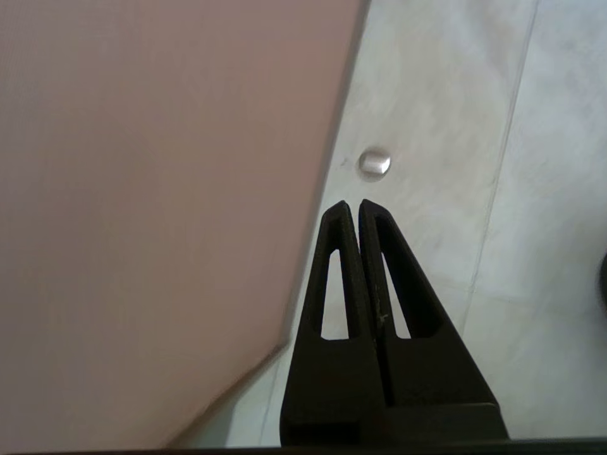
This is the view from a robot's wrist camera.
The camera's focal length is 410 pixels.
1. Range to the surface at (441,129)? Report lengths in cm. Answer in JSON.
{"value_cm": 74.4}
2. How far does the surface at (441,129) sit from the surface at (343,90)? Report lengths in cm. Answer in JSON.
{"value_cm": 19.4}
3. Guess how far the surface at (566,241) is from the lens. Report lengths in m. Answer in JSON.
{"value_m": 0.687}
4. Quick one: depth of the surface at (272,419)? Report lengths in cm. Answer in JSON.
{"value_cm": 75.3}
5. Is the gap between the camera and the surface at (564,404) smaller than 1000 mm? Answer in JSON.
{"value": true}
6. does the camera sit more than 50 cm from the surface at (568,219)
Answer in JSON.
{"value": true}
